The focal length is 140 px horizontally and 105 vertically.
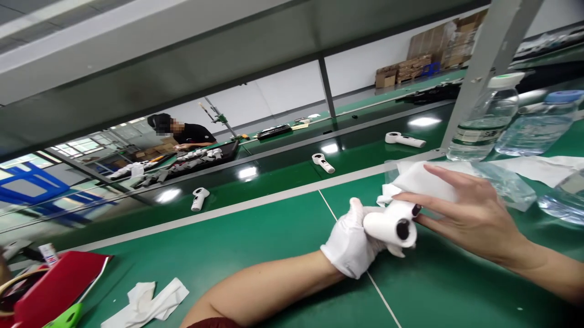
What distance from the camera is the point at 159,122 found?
128.3 centimetres

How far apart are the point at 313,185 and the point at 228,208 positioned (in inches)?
10.46

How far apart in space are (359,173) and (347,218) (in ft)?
0.841

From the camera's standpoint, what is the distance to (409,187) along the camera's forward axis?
195 mm

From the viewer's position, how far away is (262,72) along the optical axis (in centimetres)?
82.3

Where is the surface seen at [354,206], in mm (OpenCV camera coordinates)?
(100, 84, 216)

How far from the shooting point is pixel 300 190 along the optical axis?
1.370 feet

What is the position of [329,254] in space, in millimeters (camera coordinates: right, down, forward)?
(52, 150, 178)

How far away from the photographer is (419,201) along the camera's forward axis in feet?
0.605

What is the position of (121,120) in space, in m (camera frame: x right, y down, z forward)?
(-0.990, -0.346, 0.847)

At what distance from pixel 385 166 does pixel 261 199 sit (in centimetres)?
38.0

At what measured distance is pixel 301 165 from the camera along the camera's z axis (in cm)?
58.0

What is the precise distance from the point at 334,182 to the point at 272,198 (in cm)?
19.0

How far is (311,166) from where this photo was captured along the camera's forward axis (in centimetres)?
57.3

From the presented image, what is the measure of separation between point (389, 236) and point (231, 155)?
93.0 cm

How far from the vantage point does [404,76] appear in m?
5.051

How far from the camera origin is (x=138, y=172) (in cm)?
127.1
